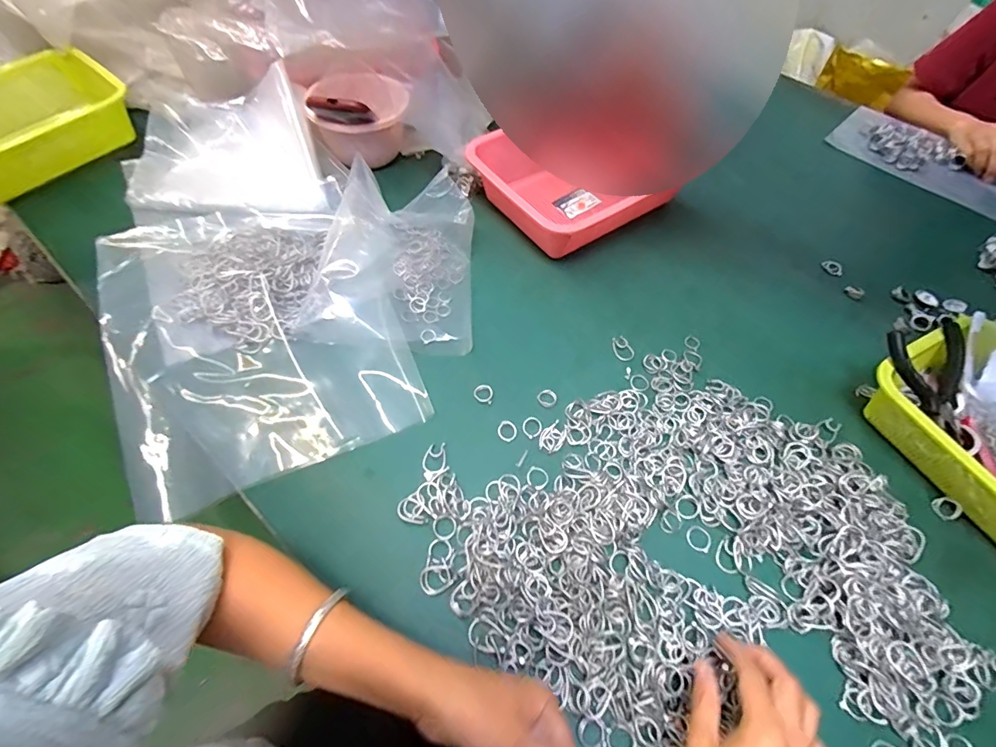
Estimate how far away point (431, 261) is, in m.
0.538
